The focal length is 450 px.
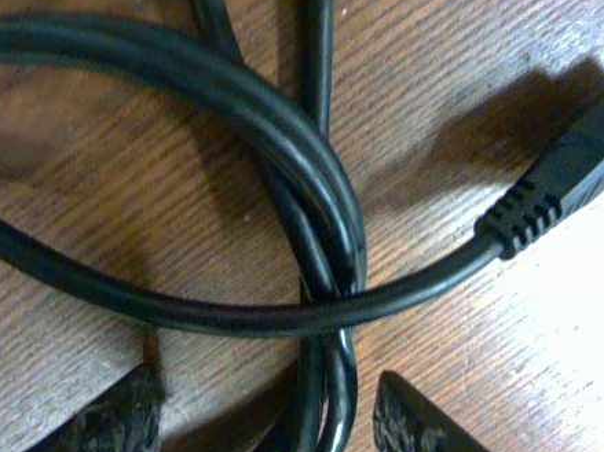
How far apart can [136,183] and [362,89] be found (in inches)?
1.88

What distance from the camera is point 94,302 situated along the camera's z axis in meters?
0.080

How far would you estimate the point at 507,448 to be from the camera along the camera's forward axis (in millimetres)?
124

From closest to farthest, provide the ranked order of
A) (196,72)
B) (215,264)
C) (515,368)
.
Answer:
(196,72), (215,264), (515,368)

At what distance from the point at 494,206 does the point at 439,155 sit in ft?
0.054

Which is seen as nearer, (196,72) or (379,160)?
(196,72)

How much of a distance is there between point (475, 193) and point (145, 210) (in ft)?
0.231

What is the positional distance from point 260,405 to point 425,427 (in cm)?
4.6

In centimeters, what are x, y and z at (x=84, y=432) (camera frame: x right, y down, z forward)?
(-3.1, 3.0, 6.2)

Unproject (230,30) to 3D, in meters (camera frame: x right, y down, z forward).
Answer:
(-0.013, -0.035, 0.079)

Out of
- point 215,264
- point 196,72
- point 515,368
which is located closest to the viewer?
point 196,72

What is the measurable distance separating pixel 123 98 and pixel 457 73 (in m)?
0.066

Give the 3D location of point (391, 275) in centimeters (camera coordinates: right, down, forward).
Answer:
(2.0, 1.1, 10.2)

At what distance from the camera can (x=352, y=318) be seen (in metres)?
0.082

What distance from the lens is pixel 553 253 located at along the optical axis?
110mm

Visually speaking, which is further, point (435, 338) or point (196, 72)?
point (435, 338)

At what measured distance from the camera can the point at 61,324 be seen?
8.9cm

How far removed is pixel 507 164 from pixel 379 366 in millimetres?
55

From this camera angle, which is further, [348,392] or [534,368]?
[534,368]

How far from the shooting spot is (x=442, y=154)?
97 millimetres

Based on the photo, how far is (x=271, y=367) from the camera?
10.2 cm

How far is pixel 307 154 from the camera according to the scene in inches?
3.02

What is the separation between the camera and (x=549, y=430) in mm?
126
